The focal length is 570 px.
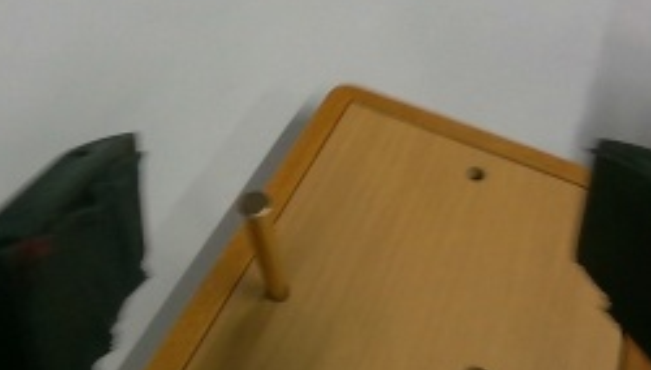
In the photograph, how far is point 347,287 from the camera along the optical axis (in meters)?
0.169

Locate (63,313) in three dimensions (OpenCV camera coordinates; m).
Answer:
(-0.033, 0.016, 0.070)

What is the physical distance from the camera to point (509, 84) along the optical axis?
264 millimetres

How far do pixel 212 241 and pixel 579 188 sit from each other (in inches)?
5.44

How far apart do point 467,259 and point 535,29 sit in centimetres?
15.9

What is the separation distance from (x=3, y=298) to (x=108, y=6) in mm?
186

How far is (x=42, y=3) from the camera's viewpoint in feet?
0.695

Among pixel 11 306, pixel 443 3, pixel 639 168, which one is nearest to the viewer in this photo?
pixel 11 306

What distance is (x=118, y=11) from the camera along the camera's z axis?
0.220 m

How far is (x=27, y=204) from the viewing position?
2.88 inches

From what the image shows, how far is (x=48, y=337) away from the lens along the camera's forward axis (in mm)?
67

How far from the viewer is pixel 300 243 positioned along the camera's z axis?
172mm

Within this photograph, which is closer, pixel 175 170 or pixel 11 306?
pixel 11 306

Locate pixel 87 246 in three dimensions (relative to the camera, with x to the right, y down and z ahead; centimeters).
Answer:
(-3.2, 0.8, 7.5)

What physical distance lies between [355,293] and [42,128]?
4.66 inches

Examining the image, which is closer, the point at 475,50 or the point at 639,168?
the point at 639,168

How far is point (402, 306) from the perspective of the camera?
0.172 metres

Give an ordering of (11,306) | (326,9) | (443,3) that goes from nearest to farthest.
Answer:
(11,306) → (326,9) → (443,3)

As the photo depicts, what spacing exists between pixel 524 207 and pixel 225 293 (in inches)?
4.38

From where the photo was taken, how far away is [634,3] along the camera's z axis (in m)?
0.327

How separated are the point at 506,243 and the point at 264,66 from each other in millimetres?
115

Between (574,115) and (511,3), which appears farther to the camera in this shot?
(511,3)

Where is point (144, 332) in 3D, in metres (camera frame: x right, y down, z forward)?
(-0.054, 0.044, 0.168)
